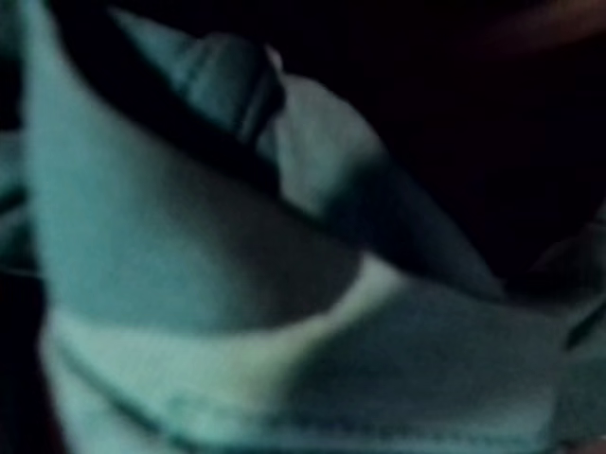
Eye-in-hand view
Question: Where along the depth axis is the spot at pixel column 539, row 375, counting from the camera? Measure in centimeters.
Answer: approximately 6.2 centimeters

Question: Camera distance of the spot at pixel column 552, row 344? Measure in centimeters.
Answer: approximately 6.2 centimeters

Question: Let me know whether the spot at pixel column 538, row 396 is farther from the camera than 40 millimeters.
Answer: yes

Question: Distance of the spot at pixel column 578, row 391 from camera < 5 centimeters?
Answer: no

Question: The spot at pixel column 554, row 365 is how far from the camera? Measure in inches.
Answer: approximately 2.5 inches

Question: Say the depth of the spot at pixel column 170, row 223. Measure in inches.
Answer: approximately 1.7 inches

